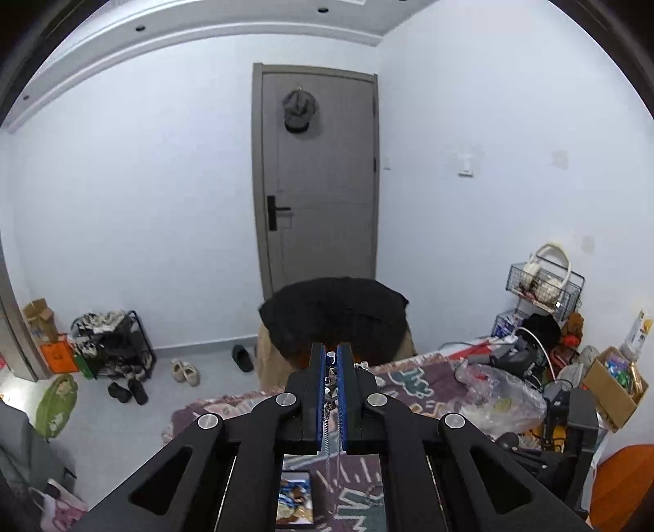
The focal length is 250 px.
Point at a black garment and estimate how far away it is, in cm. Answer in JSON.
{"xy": [330, 311], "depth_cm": 79.4}
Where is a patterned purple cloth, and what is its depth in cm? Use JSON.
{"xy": [348, 497], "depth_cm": 34.8}
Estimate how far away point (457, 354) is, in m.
0.718
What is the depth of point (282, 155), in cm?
143.5
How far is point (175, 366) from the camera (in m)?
1.531
